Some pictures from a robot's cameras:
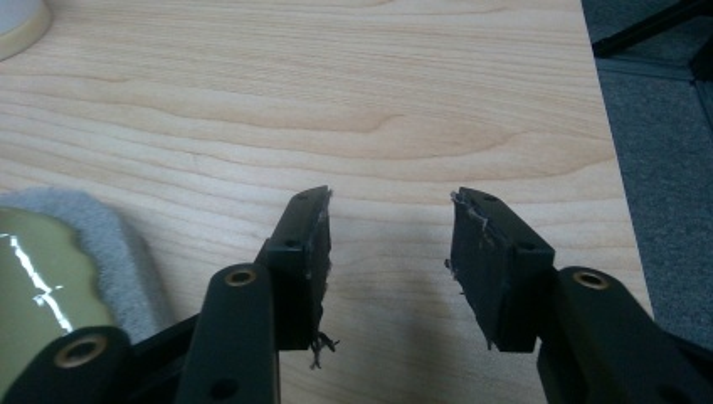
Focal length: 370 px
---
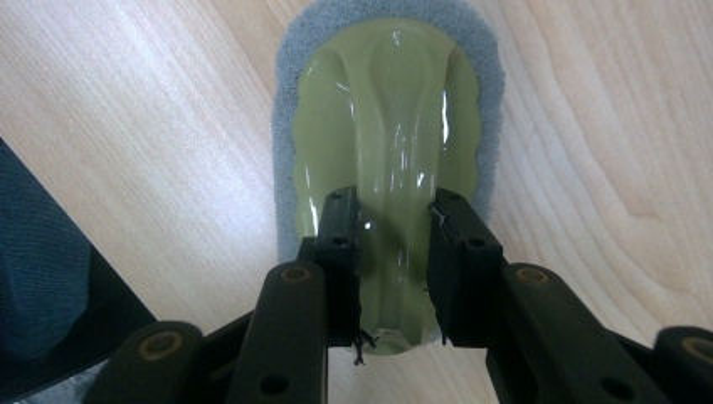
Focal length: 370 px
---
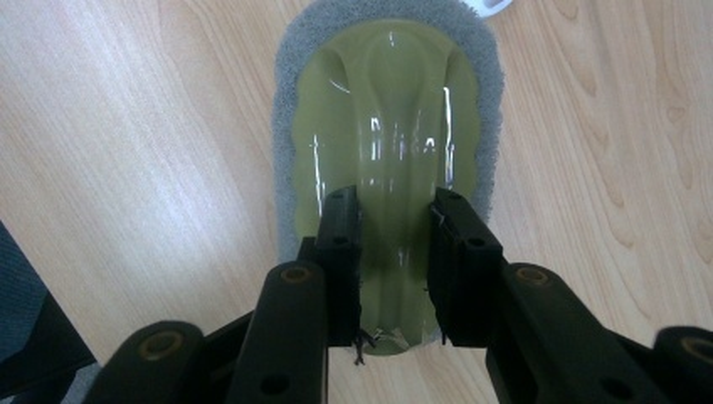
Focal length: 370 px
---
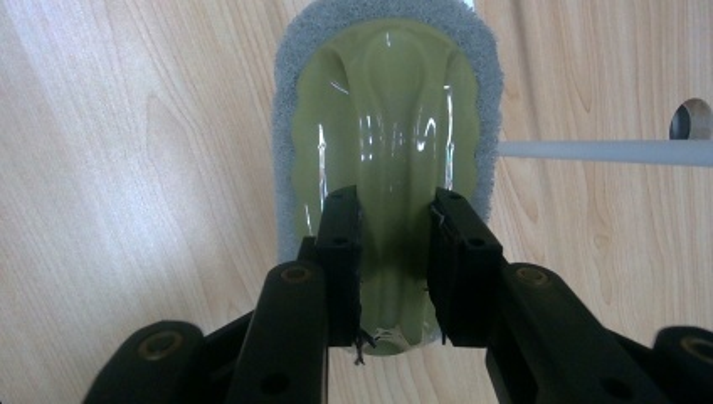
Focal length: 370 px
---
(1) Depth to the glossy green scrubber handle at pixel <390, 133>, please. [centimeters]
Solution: About 9.4 centimeters
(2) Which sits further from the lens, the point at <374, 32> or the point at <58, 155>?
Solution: The point at <58, 155>
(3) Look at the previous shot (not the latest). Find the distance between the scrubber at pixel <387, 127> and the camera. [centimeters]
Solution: About 9.3 centimeters
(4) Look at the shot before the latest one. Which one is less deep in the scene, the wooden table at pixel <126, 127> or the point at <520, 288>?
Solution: The point at <520, 288>
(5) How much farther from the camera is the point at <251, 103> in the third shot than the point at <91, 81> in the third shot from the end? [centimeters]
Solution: 3.8 centimeters
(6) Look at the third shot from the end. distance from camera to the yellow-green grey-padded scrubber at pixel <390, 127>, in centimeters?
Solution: About 9.3 centimeters
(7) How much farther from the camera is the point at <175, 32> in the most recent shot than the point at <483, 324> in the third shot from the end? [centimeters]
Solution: 11.3 centimeters
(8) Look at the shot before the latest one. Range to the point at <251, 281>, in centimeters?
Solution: About 21.9 centimeters
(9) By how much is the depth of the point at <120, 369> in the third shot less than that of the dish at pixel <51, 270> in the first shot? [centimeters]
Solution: 4.6 centimeters
